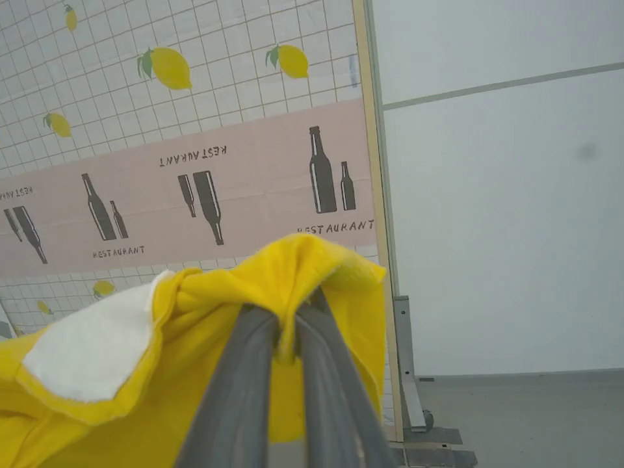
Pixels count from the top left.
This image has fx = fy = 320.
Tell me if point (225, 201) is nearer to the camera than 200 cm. Yes.
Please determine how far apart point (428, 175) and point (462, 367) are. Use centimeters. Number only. 60.1
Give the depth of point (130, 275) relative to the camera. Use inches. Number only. 33.3
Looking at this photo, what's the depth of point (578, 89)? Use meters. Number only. 0.742
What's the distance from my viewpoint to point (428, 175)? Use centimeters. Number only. 84.5
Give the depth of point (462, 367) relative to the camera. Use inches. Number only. 40.2
